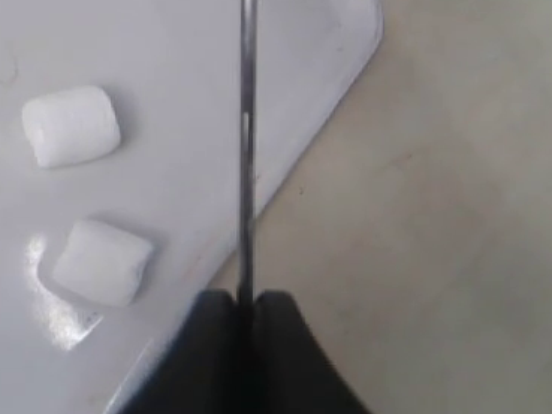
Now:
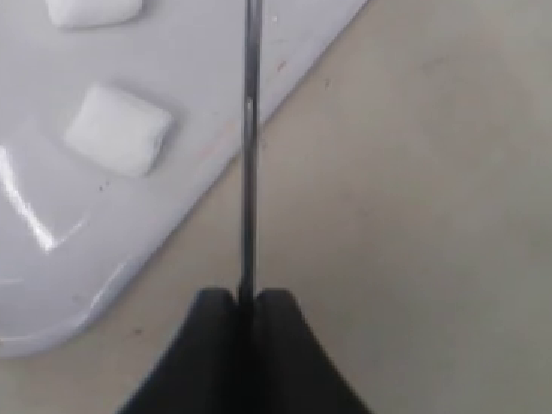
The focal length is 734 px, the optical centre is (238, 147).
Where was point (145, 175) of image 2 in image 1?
[131, 303]
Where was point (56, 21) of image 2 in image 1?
[40, 163]
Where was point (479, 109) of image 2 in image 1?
[453, 199]
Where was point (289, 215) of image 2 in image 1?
hidden
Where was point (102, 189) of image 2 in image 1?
[90, 319]
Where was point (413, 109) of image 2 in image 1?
[388, 207]
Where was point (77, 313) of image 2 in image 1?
out of view
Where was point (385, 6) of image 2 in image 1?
[355, 109]
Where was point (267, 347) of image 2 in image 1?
on the gripper
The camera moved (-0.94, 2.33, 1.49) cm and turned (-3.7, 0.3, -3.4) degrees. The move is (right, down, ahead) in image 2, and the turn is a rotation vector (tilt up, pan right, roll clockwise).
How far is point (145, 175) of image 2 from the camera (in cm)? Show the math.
In image 1: (131, 303)
Lens distortion: small
Corrected for the turn = (131, 303) rotated by (3.7, -0.3, 3.4) degrees = (121, 248)
Parallax in y = 248 − 175 = 73 px
Pixels from centre = 248 − 147 = 101 px
Depth = (focal length × move down − pixels from centre × move ahead) ÷ parallax = (734 × 2.33 − 101 × 1.49) ÷ 73 = (1710.22 − 150.49) ÷ 73 = 1559.73 ÷ 73 = 21.4 cm
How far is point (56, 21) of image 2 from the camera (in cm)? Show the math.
In image 1: (40, 163)
Lens distortion: small
Corrected for the turn = (40, 163) rotated by (3.7, -0.3, 3.4) degrees = (36, 104)
Parallax in y = 104 − 21 = 83 px
Pixels from centre = 104 − 147 = -43 px
Depth = (focal length × move down − pixels from centre × move ahead) ÷ parallax = (734 × 2.33 − (-43) × 1.49) ÷ 83 = (1710.22 − (-64.07)) ÷ 83 = 1774.29 ÷ 83 = 21.4 cm
